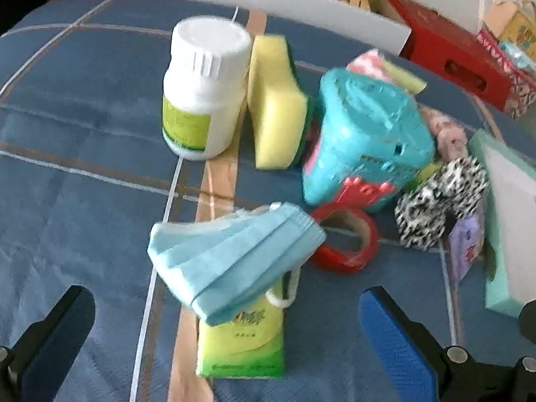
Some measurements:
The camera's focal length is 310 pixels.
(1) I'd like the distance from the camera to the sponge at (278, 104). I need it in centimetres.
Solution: approximately 18.8 cm
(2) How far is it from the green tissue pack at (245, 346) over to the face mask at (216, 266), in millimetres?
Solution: approximately 49 mm
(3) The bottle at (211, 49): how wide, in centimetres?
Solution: approximately 5.6 cm
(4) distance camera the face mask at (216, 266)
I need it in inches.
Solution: approximately 5.8 in
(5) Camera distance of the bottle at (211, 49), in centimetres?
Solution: approximately 16.5 cm
